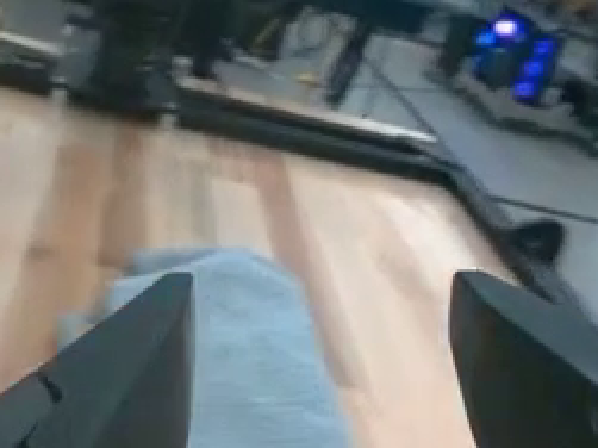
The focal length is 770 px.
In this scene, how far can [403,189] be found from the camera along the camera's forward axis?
0.811 meters

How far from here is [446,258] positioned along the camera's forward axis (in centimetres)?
68.7

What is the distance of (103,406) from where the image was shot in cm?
6.8

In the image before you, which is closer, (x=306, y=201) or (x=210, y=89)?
(x=306, y=201)

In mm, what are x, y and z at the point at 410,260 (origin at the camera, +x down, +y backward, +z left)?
(30, -659, -92)

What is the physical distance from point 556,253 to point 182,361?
70.7 centimetres

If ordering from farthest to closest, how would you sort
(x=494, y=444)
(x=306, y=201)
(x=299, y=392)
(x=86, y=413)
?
(x=306, y=201), (x=299, y=392), (x=494, y=444), (x=86, y=413)

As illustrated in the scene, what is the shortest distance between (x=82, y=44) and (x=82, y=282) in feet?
1.268

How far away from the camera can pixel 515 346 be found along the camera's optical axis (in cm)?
8.8

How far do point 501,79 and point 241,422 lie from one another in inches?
193.77

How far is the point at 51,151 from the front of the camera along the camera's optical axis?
632 mm

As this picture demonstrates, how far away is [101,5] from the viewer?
0.705m

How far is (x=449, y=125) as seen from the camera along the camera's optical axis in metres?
4.548

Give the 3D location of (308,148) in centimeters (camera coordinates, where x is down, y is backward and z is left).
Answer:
(-8.0, -81.5, -0.9)

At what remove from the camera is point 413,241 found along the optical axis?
69.8cm

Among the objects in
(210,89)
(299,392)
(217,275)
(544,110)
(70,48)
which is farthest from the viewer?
(544,110)

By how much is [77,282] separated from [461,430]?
0.247 m

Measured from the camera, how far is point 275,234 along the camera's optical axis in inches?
24.62

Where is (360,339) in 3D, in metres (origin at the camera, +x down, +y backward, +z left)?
(0.076, -0.524, -0.040)

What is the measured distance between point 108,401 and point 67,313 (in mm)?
398

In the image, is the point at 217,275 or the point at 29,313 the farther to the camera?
the point at 217,275

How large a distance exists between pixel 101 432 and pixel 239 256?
431 millimetres

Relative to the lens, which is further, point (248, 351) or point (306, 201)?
point (306, 201)
